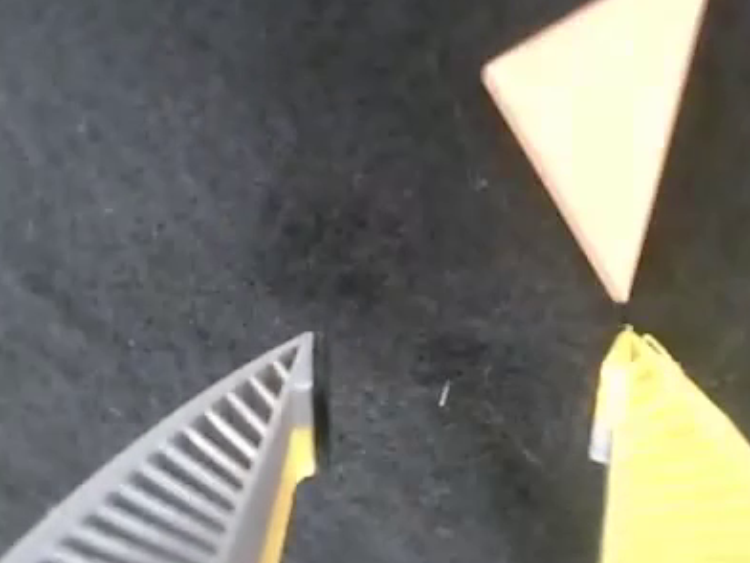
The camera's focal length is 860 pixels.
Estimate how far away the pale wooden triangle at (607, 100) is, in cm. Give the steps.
Real span ≈ 3.0 cm
Endpoints: (485, 68), (675, 119)
Span in the image = sqrt((675 - 485)^2 + (119 - 68)^2) = 197 px
Depth = focal length * real span / span in the image = 860 * 3.0 / 197 = 13.1 cm
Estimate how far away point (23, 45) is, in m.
0.147
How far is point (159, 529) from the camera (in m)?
0.091
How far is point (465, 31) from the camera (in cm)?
13.4
